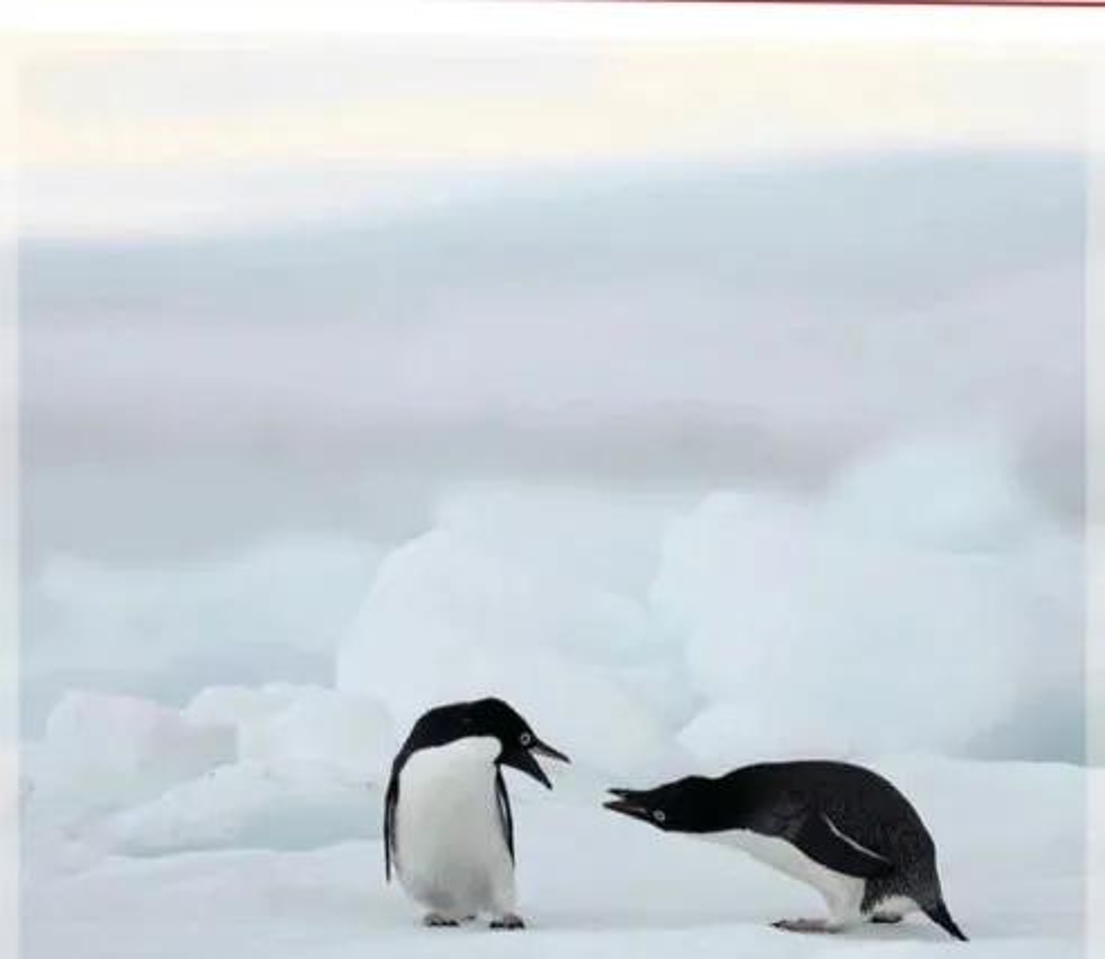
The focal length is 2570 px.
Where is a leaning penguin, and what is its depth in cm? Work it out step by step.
Position in the image: (814, 834)
Edge pixels: (612, 789), (939, 883)
Size in the image = √((939 - 612)² + (883 - 789)²) = 340 px
Real size ≈ 61.0 cm
Distance = focal length · real size / size in the image = 2570 · 61.0 / 340 = 461.1 cm
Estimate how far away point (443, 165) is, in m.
4.583
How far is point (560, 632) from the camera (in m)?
4.575
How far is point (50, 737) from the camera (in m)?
4.517
